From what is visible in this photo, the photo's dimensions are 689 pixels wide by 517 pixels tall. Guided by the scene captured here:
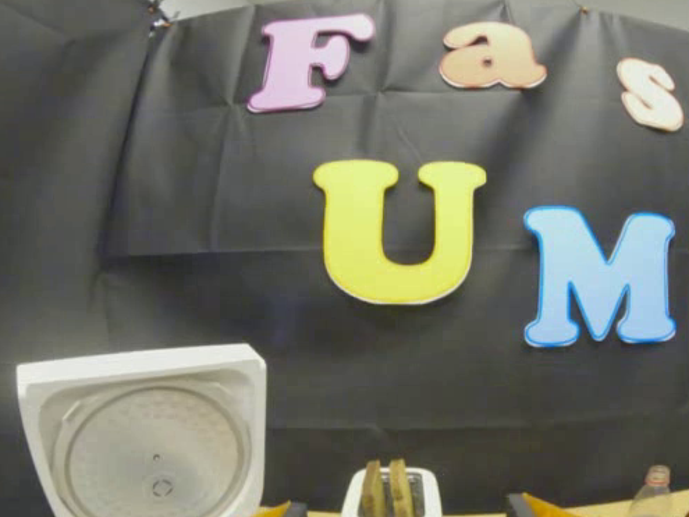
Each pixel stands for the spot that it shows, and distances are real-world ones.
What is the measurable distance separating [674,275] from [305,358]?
84.6 cm

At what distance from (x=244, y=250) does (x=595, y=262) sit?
75.2 centimetres

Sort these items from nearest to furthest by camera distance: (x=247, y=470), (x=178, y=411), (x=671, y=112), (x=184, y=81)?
(x=178, y=411) → (x=247, y=470) → (x=671, y=112) → (x=184, y=81)

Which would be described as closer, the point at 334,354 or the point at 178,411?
the point at 178,411

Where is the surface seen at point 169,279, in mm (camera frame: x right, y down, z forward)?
(-406, 44, 972)

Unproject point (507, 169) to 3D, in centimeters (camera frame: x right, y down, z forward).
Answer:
(34.3, -22.7, 89.9)

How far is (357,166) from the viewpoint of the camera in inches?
36.97

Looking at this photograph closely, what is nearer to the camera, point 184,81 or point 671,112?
point 671,112

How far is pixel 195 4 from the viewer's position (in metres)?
1.873

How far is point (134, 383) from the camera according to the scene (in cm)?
35.7

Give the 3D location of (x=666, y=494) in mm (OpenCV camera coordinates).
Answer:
(410, 335, 383)

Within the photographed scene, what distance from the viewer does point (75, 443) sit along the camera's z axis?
317 millimetres

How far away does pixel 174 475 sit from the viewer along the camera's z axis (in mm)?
405

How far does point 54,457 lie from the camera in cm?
29.5

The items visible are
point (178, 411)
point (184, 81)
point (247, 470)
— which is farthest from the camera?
point (184, 81)

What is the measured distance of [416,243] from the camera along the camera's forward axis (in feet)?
3.004

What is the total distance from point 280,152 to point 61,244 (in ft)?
1.791

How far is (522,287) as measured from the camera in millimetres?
854

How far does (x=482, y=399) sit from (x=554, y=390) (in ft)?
0.518

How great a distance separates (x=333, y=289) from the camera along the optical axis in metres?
0.914

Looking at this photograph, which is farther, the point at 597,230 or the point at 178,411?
the point at 597,230

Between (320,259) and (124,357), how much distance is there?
0.585m

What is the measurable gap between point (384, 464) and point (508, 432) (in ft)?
0.907
